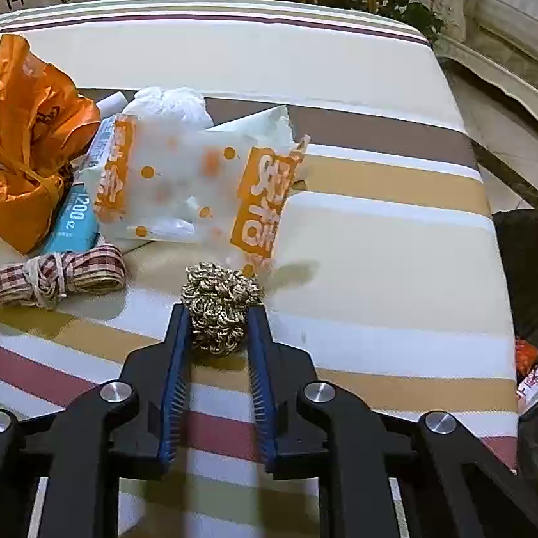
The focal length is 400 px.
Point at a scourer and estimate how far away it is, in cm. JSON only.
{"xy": [220, 300], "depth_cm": 12.4}
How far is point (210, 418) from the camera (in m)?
0.110
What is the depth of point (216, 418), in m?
0.110
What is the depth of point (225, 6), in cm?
31.3
